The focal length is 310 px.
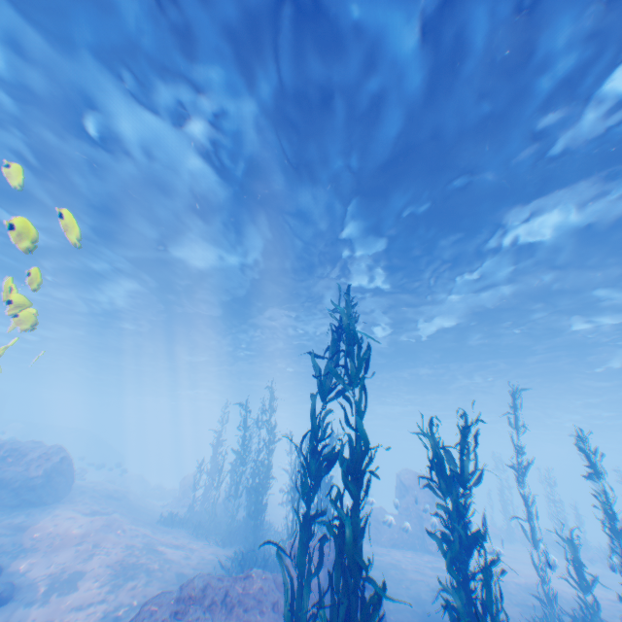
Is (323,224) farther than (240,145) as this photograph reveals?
Yes

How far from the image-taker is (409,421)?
5069 cm

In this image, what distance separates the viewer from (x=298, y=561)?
589cm

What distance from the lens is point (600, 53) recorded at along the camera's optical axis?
7215 mm

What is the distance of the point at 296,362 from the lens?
29.5 metres

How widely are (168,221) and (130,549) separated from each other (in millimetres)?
13479

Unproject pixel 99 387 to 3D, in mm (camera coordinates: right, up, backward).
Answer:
(-34239, -12358, -50375)

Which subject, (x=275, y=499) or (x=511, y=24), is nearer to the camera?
(x=511, y=24)

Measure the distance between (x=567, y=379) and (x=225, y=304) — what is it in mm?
28735

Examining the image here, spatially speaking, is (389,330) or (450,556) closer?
(450,556)

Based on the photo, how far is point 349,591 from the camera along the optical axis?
16.2ft

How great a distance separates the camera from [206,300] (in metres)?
20.0

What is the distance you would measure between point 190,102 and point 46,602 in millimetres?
15733

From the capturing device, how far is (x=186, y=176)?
11.5 meters

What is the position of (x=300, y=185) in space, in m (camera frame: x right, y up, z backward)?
(-0.37, 4.57, -11.30)

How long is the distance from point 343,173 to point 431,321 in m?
12.2

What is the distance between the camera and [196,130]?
984 centimetres

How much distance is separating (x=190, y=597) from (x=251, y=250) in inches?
486

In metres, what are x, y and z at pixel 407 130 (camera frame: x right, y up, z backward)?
(2.86, 5.33, -9.20)

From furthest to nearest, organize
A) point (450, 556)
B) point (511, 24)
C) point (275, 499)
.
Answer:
1. point (275, 499)
2. point (511, 24)
3. point (450, 556)

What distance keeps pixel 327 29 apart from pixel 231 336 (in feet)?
68.9

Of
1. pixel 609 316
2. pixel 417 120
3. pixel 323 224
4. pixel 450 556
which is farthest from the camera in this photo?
pixel 609 316

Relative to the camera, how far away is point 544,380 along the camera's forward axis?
89.4 feet
